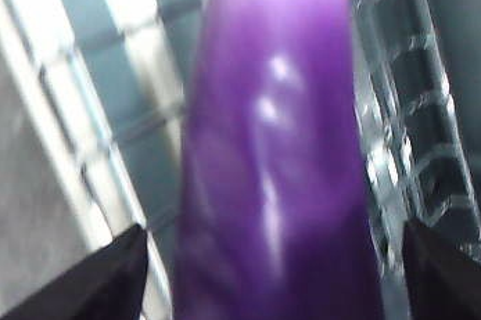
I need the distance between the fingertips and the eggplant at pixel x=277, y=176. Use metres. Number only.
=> 0.030
